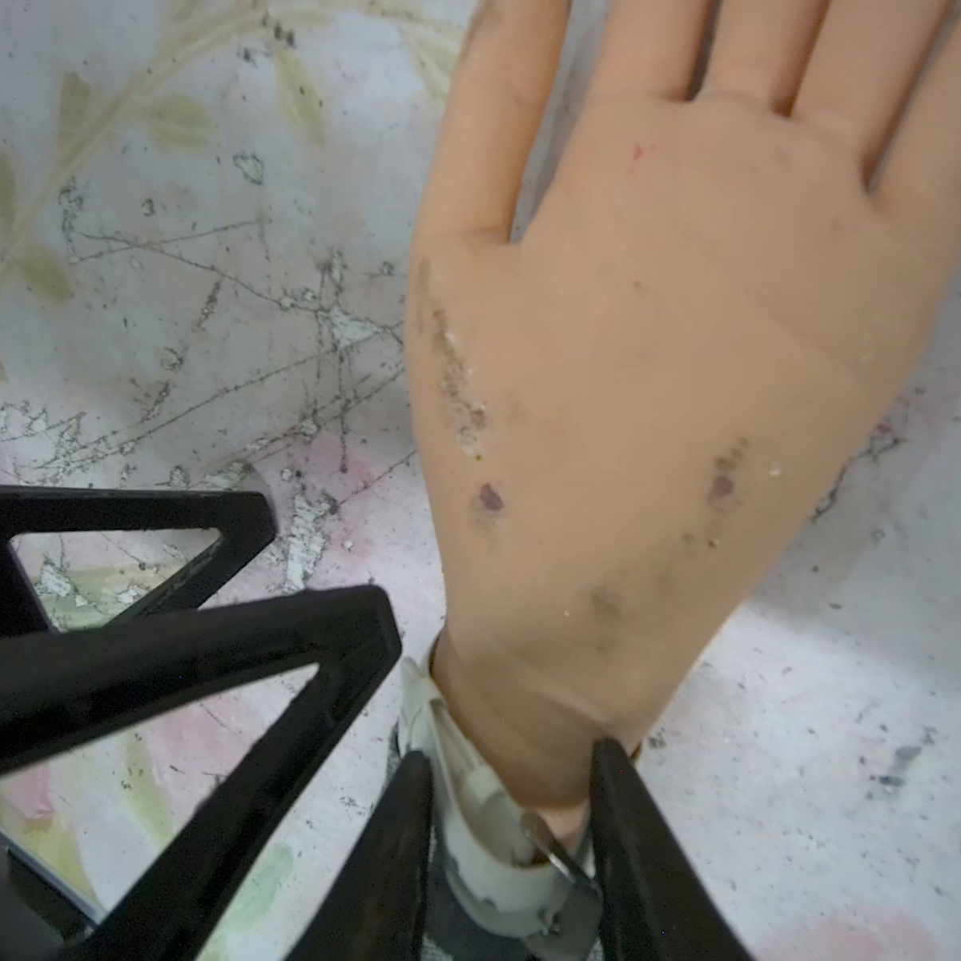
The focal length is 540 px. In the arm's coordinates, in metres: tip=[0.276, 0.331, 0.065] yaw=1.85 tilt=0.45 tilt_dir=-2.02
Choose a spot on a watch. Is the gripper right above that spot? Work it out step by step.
Watch: at (492, 865)
Spot straight below the gripper: (507, 777)
Offset right in the image ~ 0.001 m
Offset up in the image ~ -0.008 m
Image right, in the arm's axes = (cos(yaw), sin(yaw)) = (cos(1.85), sin(1.85)) = (-0.276, 0.961)
Image up, in the arm's axes = (-sin(yaw), cos(yaw)) = (-0.961, -0.276)
Move = offset right * image right + offset up * image up = 0.001 * (-0.276, 0.961) + (-0.008) * (-0.961, -0.276) = (0.007, 0.003) m
Goal = tip + move = (0.276, 0.331) + (0.007, 0.003) = (0.283, 0.334) m
Distance to move = sqrt(0.007**2 + 0.003**2) = 0.008 m
Lined up (within 0.02 m)? 0.008 < 0.02, so yes
